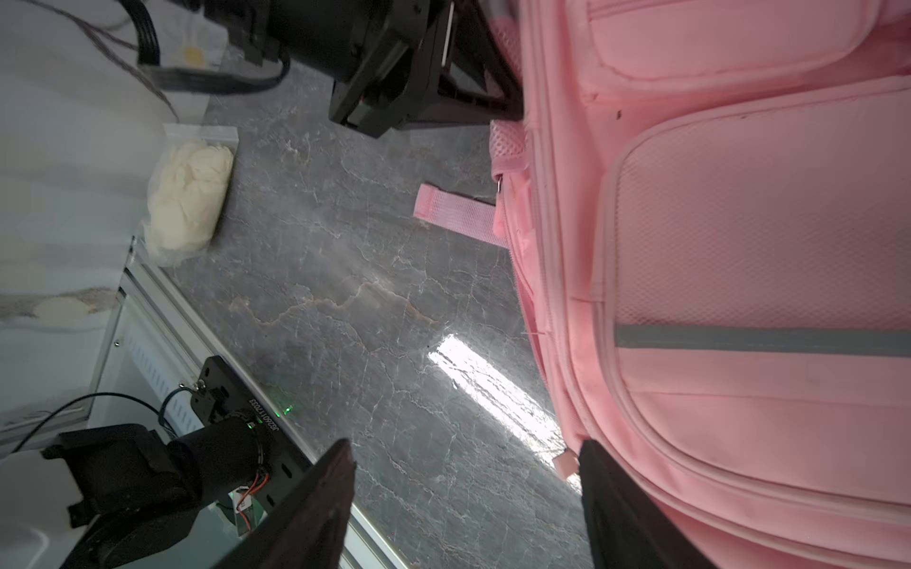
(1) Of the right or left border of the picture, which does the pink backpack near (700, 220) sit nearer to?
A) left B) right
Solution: B)
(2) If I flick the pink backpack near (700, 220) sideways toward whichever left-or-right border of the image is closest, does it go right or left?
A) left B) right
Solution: B)
